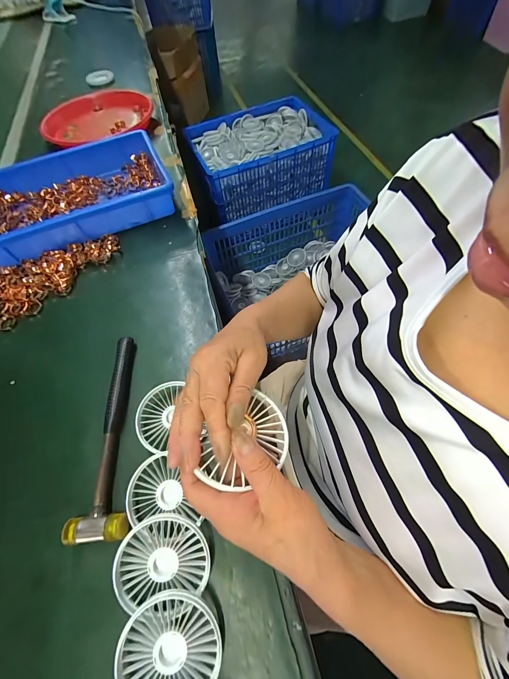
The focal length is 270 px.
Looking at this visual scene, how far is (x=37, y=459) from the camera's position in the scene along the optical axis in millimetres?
344

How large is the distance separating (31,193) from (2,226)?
9.7cm

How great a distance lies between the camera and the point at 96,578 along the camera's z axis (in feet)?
0.90

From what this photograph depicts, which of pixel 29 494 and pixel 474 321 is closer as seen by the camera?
pixel 474 321

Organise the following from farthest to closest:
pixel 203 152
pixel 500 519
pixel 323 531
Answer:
1. pixel 203 152
2. pixel 323 531
3. pixel 500 519

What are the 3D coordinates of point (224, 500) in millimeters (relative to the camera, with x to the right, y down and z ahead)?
(-21, 115, 194)

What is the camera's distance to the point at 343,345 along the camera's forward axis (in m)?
0.25

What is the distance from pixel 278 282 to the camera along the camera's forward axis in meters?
1.27

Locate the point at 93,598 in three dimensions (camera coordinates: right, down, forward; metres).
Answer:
(-0.158, 0.254, 0.266)

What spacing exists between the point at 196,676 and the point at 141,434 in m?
0.22

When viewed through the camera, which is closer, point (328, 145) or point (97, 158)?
point (97, 158)

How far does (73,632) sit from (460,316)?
0.43m

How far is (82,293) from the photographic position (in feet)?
1.51

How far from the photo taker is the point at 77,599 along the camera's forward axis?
26.7cm

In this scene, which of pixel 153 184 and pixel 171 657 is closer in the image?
pixel 171 657

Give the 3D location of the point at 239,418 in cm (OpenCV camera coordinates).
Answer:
(-1.2, 6.4, 21.9)

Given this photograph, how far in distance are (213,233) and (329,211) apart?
51.5 cm

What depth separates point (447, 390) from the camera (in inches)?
6.62

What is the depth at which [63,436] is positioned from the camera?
356 millimetres

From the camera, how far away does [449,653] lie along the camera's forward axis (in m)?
0.20

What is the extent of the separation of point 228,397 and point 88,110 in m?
0.96

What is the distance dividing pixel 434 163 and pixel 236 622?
427mm

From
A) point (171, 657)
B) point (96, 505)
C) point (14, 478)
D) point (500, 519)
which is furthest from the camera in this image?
point (14, 478)
